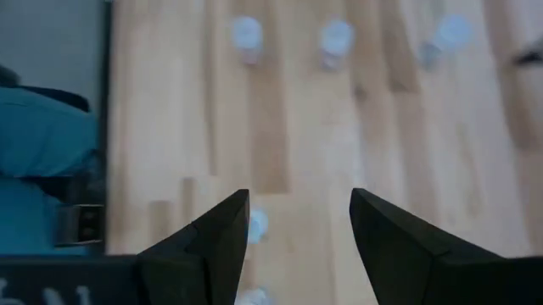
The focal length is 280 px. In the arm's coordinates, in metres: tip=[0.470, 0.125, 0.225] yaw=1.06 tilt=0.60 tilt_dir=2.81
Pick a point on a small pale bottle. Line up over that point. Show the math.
Small pale bottle: pixel (257, 224)
Where the gripper would land: (303, 213)
Error right in the picture ≈ -0.056 m
Error up in the picture ≈ -0.013 m
Picture right, in the arm's axes = (cos(yaw), sin(yaw)) = (cos(1.06), sin(1.06)) = (0.489, 0.872)
Picture up, in the arm's axes = (-sin(yaw), cos(yaw)) = (-0.872, 0.489)
Move = error right × picture right + error up × picture up = -0.056 × (0.489, 0.872) + (-0.013) × (-0.872, 0.489) = (-0.016, -0.055) m
Goal = tip + move = (0.470, 0.125) + (-0.016, -0.055) = (0.454, 0.070) m
Length of the move = √((-0.016)² + (-0.055)²) = 0.057 m
Lined up to begin with (within 0.02 m)? 0.057 ≥ 0.02, so no
